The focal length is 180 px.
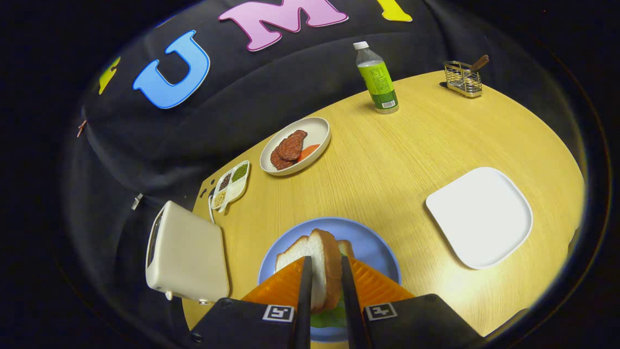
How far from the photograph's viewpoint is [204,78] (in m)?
0.435

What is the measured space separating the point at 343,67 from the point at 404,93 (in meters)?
0.227

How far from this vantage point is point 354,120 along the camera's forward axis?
0.434m

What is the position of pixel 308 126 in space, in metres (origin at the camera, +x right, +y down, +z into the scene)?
(-0.007, -0.156, 0.495)

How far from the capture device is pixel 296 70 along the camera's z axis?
49.1 centimetres

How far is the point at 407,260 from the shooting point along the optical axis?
0.581 feet

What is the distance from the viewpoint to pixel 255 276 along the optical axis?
0.865 ft

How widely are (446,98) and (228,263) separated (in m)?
0.689

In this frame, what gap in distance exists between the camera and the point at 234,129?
0.612 m

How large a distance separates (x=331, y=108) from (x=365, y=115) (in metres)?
0.150

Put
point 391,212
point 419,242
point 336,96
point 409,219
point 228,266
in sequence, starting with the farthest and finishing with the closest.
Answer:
point 336,96
point 228,266
point 391,212
point 409,219
point 419,242

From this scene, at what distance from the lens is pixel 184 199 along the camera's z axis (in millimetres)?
796

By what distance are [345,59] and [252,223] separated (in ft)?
2.027

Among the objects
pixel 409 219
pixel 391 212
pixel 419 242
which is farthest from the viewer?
pixel 391 212

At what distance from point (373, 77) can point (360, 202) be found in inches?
11.67

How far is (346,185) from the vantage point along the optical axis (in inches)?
12.28

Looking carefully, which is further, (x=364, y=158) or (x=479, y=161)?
(x=364, y=158)

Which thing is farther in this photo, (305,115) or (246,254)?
(305,115)

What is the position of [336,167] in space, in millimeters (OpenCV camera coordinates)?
(53, -17, 355)

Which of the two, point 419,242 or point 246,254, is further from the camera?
point 246,254

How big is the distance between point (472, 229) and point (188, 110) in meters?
0.823

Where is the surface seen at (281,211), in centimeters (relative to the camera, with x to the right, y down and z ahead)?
(-5.6, 8.2, 34.1)

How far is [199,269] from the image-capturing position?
224mm
